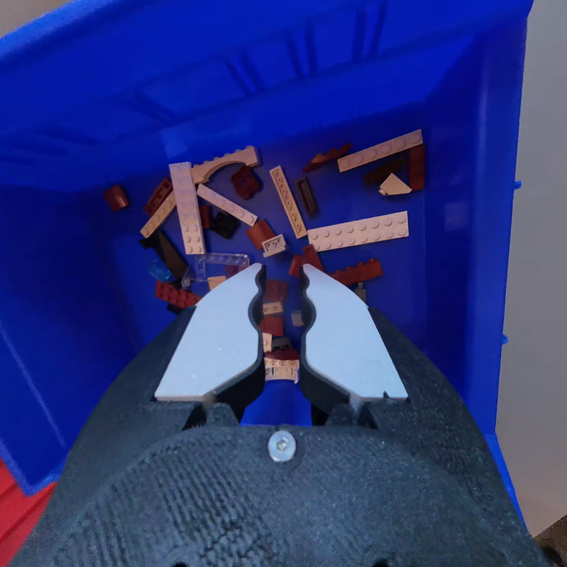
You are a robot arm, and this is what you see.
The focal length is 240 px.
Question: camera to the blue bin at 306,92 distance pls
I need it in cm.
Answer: Depth: 11.2 cm.

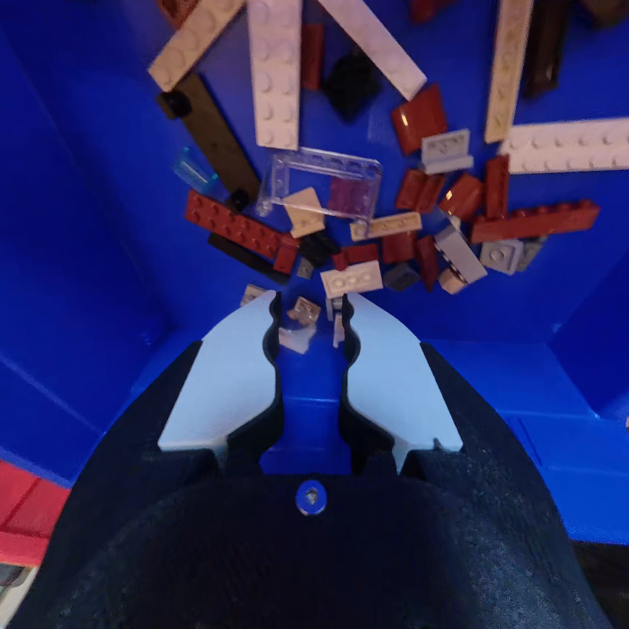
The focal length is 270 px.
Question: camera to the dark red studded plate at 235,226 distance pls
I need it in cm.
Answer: Depth: 13.7 cm.

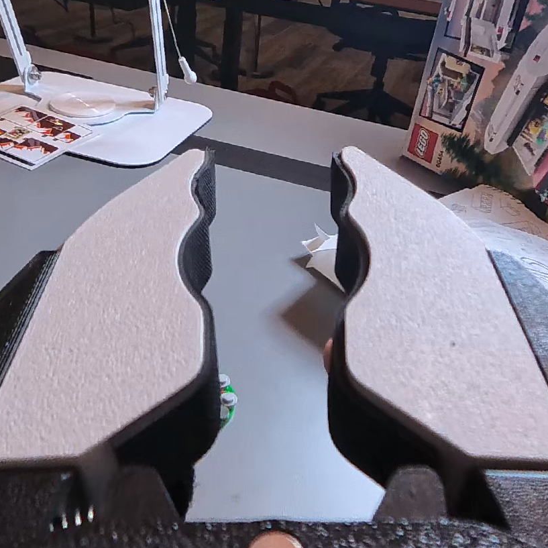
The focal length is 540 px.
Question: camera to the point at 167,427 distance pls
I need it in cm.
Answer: Depth: 7.2 cm.

